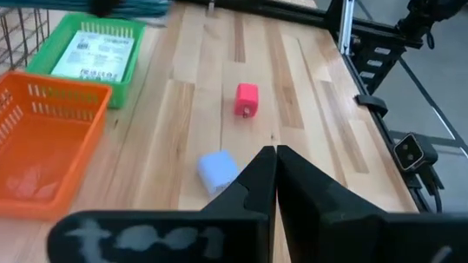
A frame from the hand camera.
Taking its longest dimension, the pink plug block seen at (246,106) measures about 0.052 m.
